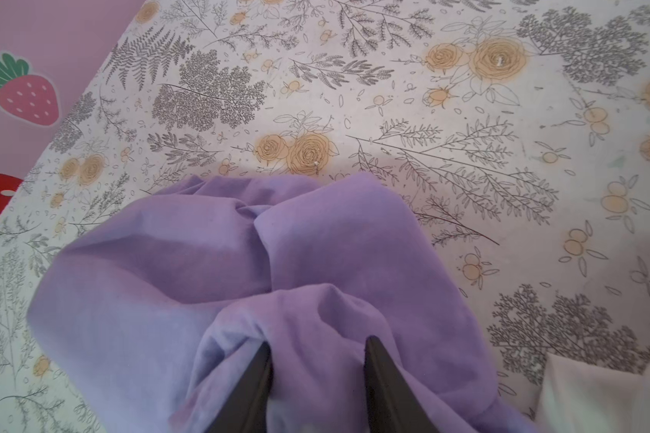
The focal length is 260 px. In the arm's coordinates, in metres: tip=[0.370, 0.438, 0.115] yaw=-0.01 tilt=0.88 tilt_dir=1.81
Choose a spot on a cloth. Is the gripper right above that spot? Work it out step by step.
Cloth: at (599, 404)
Spot straight below the gripper: (318, 352)
Offset right in the image: about 0.129 m
Offset up in the image: about -0.030 m
Image right, in the arm's axes = (cos(yaw), sin(yaw)) = (cos(-0.01), sin(-0.01)) = (1.000, -0.010)
Image up, in the arm's axes = (-sin(yaw), cos(yaw)) = (0.010, 1.000)
Move = offset right * image right + offset up * image up = 0.129 * (1.000, -0.010) + (-0.030) * (0.010, 1.000) = (0.129, -0.031) m
Target = tip + move = (0.370, 0.438) + (0.129, -0.031) = (0.499, 0.407) m
Distance to move = sqrt(0.129^2 + (-0.031)^2) = 0.133 m
Lined up (within 0.02 m)? 0.133 >= 0.02, so no
